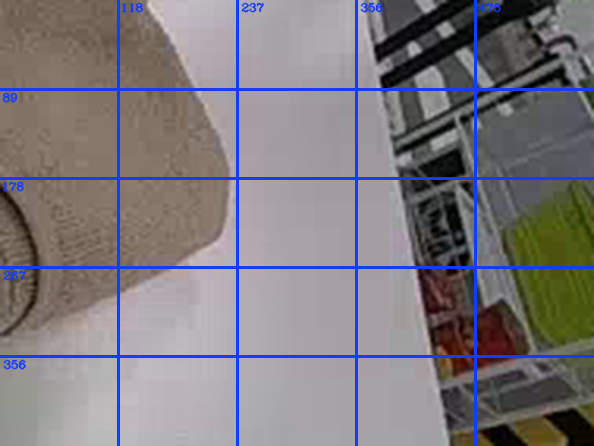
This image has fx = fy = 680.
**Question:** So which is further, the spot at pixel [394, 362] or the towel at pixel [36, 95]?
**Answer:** It would be the spot at pixel [394, 362].

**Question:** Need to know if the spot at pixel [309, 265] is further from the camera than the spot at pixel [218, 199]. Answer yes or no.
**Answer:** yes

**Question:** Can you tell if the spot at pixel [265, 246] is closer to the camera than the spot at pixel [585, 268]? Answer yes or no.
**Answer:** yes

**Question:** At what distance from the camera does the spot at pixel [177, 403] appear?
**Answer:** About 29.9 cm from the camera.

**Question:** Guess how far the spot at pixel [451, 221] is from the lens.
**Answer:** Depth: 254.6 cm.

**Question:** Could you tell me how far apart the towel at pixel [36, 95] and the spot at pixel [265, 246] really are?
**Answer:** Around 20.3 cm.

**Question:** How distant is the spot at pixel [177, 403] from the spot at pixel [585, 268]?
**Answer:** Roughly 137.1 cm in a straight line.

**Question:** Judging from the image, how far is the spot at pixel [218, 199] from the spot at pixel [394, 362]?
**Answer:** It's about 24.5 cm.

